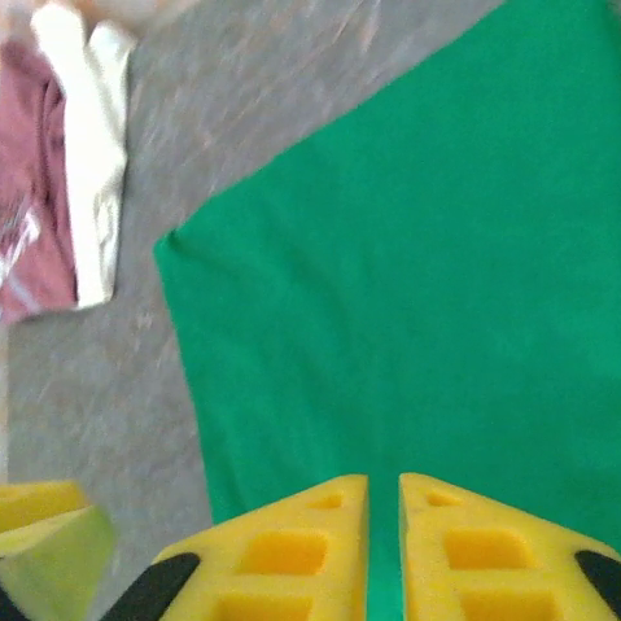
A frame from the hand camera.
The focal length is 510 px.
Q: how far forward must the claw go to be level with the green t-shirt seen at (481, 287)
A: 11.2 centimeters along the approach axis.
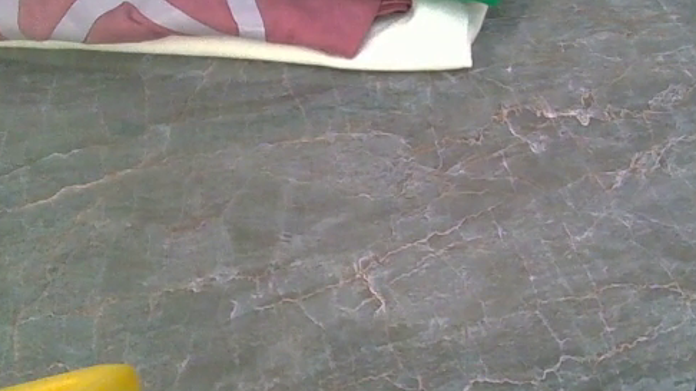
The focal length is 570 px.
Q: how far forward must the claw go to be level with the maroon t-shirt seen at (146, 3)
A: 17.5 centimeters along the approach axis.
